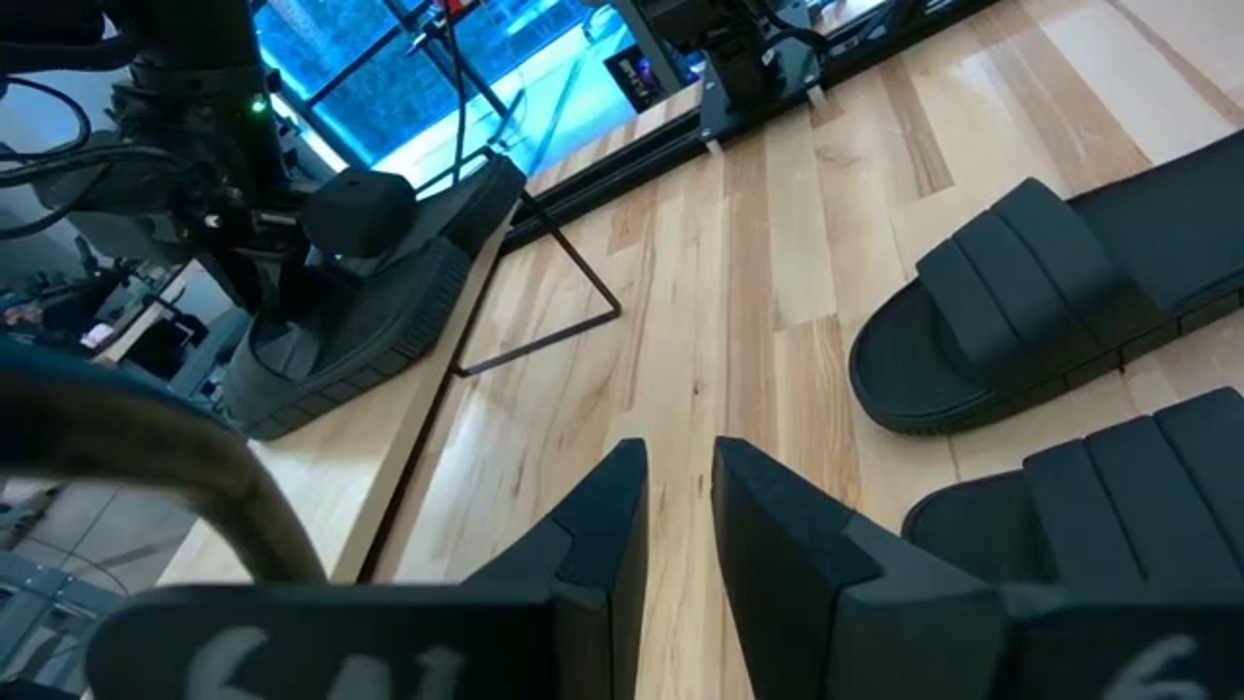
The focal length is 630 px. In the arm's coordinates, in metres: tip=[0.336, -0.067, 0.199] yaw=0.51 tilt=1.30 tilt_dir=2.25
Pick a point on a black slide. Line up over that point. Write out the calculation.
Black slide: pixel (1064, 284)
Going straight down, the gripper lands: below the picture
Offset right in the picture ~ 0.119 m
Offset up in the picture ~ 0.148 m
Picture right, in the arm's axes = (cos(yaw), sin(yaw)) = (cos(0.51), sin(0.51)) = (0.873, 0.488)
Picture up, in the arm's axes = (-sin(yaw), cos(yaw)) = (-0.488, 0.873)
Move = offset right * picture right + offset up * picture up = 0.119 * (0.873, 0.488) + 0.148 * (-0.488, 0.873) = (0.032, 0.187) m
New position = tip + move = (0.336, -0.067) + (0.032, 0.187) = (0.368, 0.120) m
Distance to move = sqrt(0.032**2 + 0.187**2) = 0.190 m
Lined up before the move (within 0.02 m)? 0.190 >= 0.02, so no
